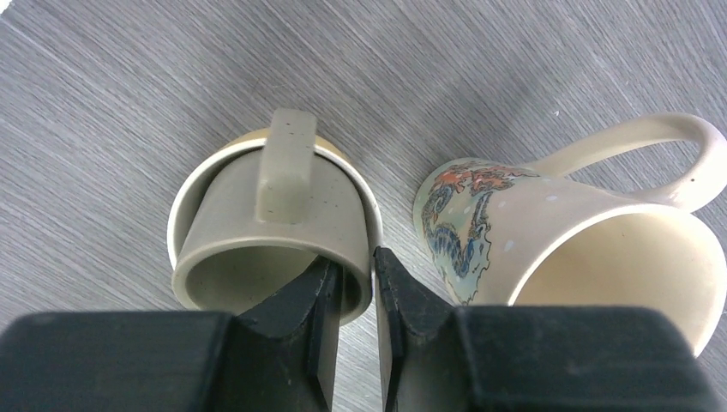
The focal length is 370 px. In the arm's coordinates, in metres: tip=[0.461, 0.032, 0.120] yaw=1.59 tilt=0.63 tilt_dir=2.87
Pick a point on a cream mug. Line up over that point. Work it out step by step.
Cream mug: pixel (538, 239)
Going straight down, the gripper lands at: (357, 252)
Offset right in the picture: about 0.056 m
Offset up in the picture: about 0.013 m
Picture right, in the arm's axes = (cos(yaw), sin(yaw)) = (cos(1.59), sin(1.59)) = (-0.019, 1.000)
Picture up, in the arm's axes = (-sin(yaw), cos(yaw)) = (-1.000, -0.019)
Move = offset right * picture right + offset up * picture up = 0.056 * (-0.019, 1.000) + 0.013 * (-1.000, -0.019) = (-0.014, 0.056) m
New position = tip + move = (0.461, 0.032) + (-0.014, 0.056) = (0.447, 0.088) m
Distance to move = sqrt((-0.014)^2 + 0.056^2) = 0.058 m
Already lined up (within 0.02 m)? 0.058 >= 0.02, so no
